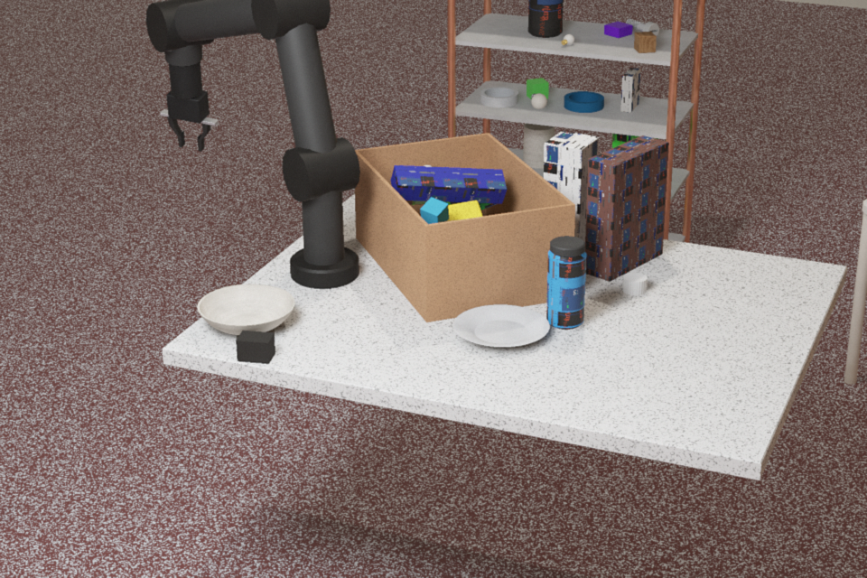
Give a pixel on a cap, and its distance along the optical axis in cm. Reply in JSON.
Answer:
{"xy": [635, 284], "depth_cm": 272.3}

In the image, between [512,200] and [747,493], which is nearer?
[512,200]

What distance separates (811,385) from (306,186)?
1.650 m

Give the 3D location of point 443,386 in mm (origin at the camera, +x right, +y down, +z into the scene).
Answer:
(16, 147, 2439)

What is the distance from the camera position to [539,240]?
2.653 metres

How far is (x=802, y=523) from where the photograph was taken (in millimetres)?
3301

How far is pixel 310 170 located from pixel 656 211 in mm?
616

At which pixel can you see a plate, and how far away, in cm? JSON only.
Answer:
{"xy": [501, 325], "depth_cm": 262.0}

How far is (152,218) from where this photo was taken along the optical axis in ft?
15.808

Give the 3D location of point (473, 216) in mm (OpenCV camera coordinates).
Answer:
(69, -125, 2780)

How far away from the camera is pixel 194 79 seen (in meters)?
3.040

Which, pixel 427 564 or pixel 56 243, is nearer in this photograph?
pixel 427 564

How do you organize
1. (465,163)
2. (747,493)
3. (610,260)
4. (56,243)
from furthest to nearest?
(56,243) > (747,493) > (465,163) > (610,260)

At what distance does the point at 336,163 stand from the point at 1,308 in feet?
6.086

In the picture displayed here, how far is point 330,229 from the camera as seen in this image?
2.742 m

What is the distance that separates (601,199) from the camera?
273.5cm

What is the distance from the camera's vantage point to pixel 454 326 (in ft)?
8.504

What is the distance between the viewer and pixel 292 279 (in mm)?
2788

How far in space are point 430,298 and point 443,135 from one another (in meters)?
2.907
